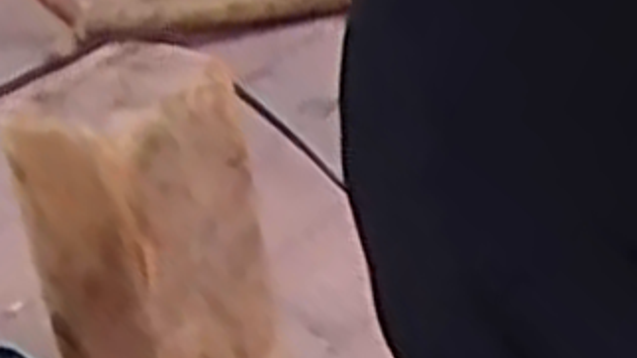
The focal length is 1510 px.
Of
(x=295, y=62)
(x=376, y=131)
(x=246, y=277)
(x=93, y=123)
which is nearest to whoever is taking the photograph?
(x=376, y=131)

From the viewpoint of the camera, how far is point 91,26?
1.28 m

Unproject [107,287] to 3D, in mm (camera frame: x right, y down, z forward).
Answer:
(-110, 58, 808)

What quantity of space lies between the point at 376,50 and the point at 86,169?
1.566 ft

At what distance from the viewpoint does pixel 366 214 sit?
1.021ft

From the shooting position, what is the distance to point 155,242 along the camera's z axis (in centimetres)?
80.6

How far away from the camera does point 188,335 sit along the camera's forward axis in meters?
0.84

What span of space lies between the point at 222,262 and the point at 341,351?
103 millimetres

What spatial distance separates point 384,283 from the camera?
313 mm

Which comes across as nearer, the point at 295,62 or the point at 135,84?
the point at 135,84

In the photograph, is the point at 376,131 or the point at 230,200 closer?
the point at 376,131

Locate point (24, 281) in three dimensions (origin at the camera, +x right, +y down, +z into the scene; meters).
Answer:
(-0.196, 0.069, 1.034)

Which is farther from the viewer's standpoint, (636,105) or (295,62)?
(295,62)

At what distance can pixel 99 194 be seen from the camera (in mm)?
778

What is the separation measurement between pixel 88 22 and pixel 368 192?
3.292 ft

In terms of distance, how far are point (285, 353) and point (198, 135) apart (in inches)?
7.01

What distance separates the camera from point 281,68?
119.3cm

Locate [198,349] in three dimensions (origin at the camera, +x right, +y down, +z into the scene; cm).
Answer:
(-6.7, 9.5, 85.3)

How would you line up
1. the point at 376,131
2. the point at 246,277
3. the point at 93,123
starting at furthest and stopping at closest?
the point at 246,277, the point at 93,123, the point at 376,131

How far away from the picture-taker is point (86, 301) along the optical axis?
2.689ft

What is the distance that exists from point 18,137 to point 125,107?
2.22 inches

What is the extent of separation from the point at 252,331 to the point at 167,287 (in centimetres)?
9.1

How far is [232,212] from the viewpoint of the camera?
0.86 metres
